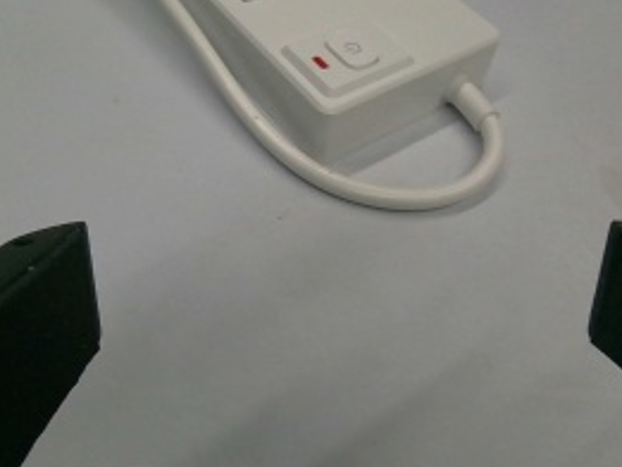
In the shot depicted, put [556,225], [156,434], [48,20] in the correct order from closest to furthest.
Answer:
[156,434] → [556,225] → [48,20]

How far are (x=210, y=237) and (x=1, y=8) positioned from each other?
146 mm

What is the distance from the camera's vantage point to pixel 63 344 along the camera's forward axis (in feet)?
0.262

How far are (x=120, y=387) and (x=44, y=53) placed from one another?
0.141 metres

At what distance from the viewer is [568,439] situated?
0.137 m

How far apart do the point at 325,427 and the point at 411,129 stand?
114 mm

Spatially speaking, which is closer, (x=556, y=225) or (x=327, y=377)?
(x=327, y=377)

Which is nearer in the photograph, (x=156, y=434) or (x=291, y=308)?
(x=156, y=434)

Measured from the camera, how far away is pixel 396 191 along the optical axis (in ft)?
0.556

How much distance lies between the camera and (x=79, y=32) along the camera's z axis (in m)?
0.211

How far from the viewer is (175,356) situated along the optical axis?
14.1cm

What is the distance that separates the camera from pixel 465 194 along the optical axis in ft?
0.570

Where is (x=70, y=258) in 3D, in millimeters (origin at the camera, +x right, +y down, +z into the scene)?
(-38, 4, 82)

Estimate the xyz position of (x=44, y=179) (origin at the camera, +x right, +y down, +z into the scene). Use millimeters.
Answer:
(-88, -18, 169)

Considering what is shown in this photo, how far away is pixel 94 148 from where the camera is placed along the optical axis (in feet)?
0.584

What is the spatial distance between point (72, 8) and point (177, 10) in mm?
57

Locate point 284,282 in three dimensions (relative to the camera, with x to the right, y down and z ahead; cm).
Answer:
(-0.8, 1.5, 15.5)

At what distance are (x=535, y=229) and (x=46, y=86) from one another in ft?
0.599

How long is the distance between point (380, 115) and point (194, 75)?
3.01 inches

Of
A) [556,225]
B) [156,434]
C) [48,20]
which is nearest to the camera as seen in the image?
[156,434]

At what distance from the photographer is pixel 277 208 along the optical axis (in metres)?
0.170

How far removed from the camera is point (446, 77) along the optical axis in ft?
0.620
